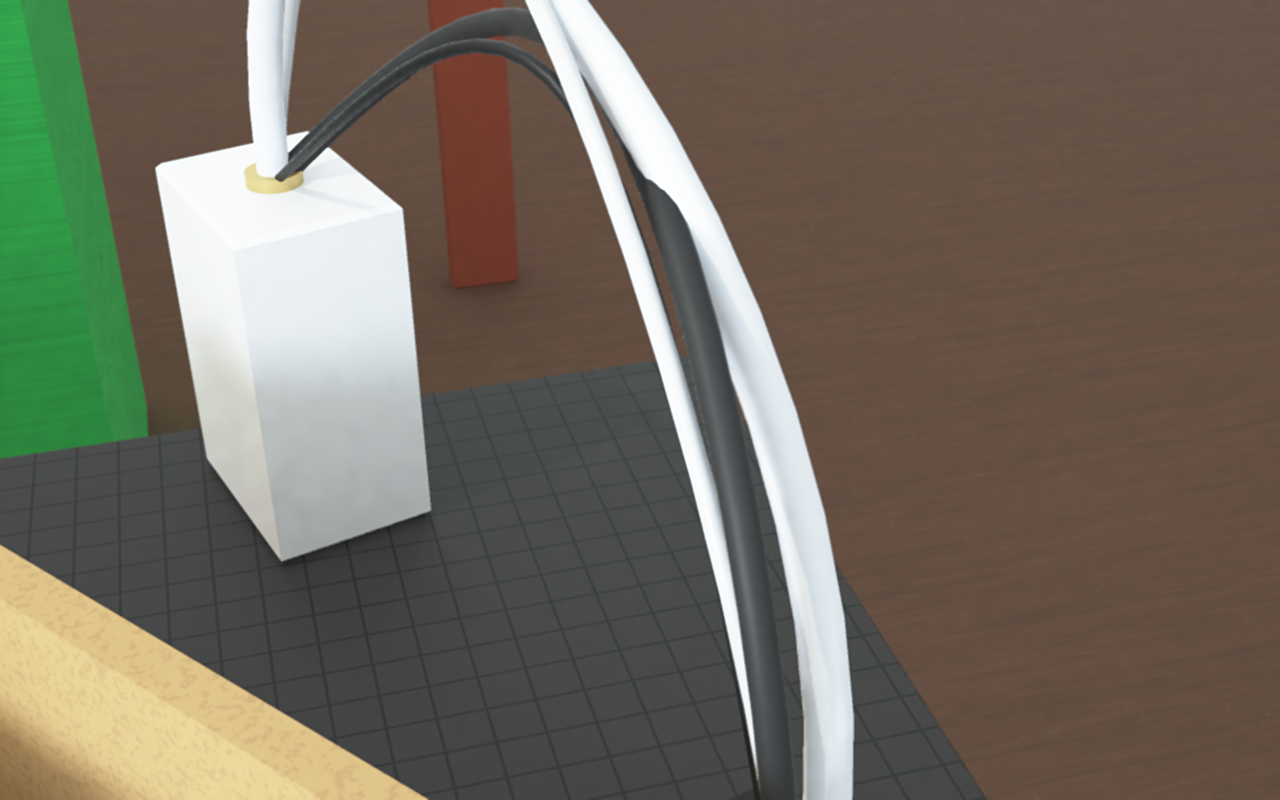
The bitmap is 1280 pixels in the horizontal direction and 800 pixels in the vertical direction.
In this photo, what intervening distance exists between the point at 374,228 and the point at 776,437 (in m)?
0.241

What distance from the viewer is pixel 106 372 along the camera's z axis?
68.60 inches

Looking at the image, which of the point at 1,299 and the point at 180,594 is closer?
the point at 180,594

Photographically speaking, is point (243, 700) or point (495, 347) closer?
point (243, 700)

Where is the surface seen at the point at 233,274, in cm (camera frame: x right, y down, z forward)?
(-13.6, -4.2, 54.9)

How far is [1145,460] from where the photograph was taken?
7.036ft

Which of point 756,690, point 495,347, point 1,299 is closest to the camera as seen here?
point 756,690

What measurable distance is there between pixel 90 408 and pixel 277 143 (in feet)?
3.901

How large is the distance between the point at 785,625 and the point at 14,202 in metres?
1.194

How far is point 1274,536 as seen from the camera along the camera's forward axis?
1.997 meters

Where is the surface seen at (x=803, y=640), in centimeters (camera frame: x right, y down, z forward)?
(3.7, 5.4, 37.3)

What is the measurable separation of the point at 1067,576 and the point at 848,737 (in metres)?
1.628

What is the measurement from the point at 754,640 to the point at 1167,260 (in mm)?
2456

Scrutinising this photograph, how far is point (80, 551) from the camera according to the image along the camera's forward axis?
0.616m

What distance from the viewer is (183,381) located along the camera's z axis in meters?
2.355

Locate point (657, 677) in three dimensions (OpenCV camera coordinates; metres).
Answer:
(0.006, 0.093, 0.550)

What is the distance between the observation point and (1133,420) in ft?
7.316

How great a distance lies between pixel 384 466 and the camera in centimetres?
61.2

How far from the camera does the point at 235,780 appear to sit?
358 mm

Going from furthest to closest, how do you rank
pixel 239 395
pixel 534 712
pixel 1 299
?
1. pixel 1 299
2. pixel 239 395
3. pixel 534 712

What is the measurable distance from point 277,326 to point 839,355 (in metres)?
1.879

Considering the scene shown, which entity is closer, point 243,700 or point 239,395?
point 243,700

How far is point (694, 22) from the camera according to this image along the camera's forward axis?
12.189 feet
